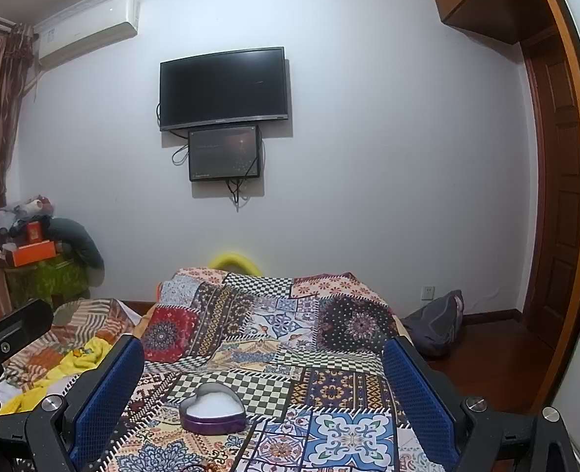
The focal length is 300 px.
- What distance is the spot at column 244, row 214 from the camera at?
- 170 centimeters
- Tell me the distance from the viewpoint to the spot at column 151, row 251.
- 173 centimeters
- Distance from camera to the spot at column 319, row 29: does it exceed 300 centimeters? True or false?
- False
